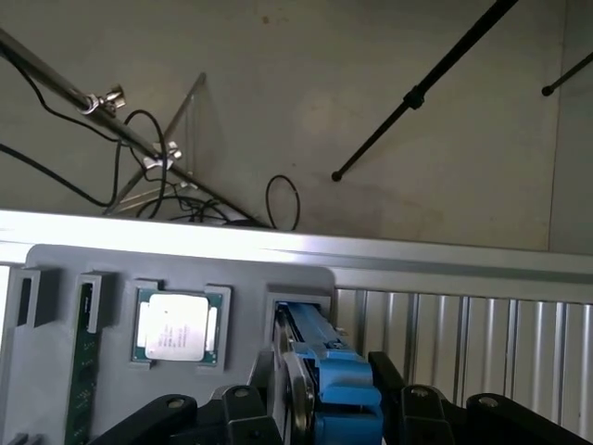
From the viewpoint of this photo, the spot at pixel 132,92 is 106 centimetres away.
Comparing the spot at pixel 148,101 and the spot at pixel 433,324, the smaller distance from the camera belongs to the spot at pixel 433,324.
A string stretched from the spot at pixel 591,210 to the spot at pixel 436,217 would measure 43 centimetres.
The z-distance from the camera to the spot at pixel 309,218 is 110 centimetres.
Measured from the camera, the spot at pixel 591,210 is 105 centimetres away.
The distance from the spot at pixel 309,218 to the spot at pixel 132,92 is 64 centimetres.
